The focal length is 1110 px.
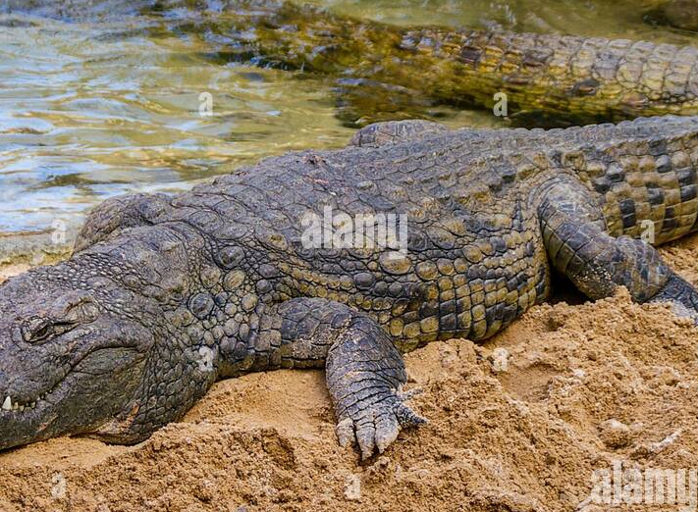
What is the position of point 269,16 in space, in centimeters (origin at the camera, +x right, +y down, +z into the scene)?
(-63, -190, 878)

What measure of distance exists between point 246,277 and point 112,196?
171cm

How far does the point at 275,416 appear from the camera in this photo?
4255mm

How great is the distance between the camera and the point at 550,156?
17.8 feet

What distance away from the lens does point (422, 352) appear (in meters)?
4.78

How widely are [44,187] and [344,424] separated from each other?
2.78 metres

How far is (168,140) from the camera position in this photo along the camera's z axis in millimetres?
6818

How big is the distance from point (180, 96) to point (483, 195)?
3.12m

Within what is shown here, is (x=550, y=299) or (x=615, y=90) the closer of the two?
(x=550, y=299)

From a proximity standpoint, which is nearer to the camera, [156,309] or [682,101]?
[156,309]

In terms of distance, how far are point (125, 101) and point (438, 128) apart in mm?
2281

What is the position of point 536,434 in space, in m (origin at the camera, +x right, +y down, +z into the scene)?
(0.66, 0.63, 3.90)

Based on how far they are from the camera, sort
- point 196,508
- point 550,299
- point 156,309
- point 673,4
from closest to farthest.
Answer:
1. point 196,508
2. point 156,309
3. point 550,299
4. point 673,4

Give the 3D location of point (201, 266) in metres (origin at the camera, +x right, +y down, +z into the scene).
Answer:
(-0.60, 0.04, 4.47)

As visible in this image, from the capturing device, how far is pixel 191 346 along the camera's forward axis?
4352 millimetres

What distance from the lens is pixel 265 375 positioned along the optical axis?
4.52 m

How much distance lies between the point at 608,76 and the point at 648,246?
9.26ft

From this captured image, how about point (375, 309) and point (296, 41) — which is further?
point (296, 41)

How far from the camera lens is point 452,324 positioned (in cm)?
489

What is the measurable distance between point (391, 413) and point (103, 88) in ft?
14.0

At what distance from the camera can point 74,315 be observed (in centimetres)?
401

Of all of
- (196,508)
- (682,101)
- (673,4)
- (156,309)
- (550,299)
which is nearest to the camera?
(196,508)

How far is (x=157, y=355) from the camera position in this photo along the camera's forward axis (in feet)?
13.8
